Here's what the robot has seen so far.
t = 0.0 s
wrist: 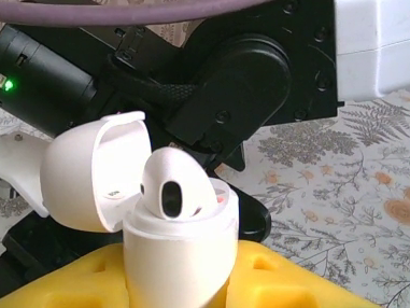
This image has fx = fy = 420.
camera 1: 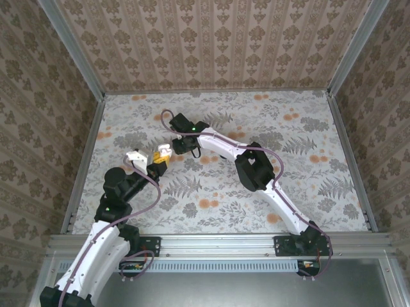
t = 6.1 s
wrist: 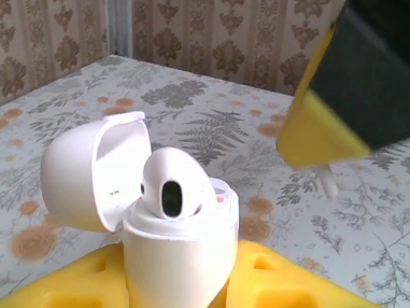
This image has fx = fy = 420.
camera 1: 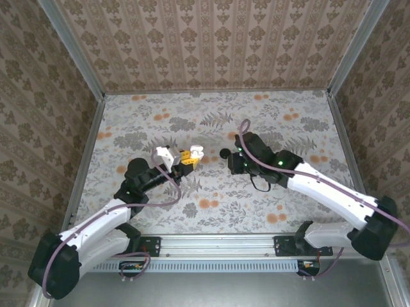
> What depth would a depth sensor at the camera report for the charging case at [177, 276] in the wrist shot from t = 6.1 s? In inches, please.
Depth: 2.8 inches.
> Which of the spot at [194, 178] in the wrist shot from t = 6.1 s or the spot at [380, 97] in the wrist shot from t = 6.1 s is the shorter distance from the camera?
The spot at [194, 178] in the wrist shot from t = 6.1 s is closer.
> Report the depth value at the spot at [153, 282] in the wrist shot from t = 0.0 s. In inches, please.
2.8 inches or so.
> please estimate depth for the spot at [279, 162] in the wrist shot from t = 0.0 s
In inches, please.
I'd estimate 20.3 inches.
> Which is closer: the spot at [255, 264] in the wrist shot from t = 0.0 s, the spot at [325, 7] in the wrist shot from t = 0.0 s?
That's the spot at [255, 264] in the wrist shot from t = 0.0 s.
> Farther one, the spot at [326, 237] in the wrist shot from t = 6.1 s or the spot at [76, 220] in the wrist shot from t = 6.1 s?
The spot at [326, 237] in the wrist shot from t = 6.1 s is farther.
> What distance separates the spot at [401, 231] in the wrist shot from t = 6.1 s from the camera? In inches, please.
Its depth is about 18.2 inches.
